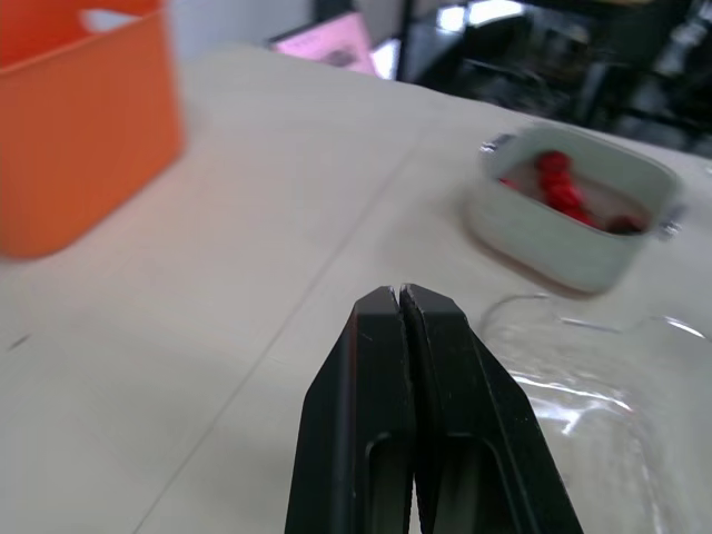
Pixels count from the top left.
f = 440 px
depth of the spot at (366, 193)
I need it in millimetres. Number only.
450
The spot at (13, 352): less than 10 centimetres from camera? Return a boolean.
false
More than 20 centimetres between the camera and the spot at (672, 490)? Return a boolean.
true
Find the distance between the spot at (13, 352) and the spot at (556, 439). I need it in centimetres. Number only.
36.2
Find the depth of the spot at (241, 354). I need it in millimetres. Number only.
303
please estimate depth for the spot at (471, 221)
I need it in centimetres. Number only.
39.7
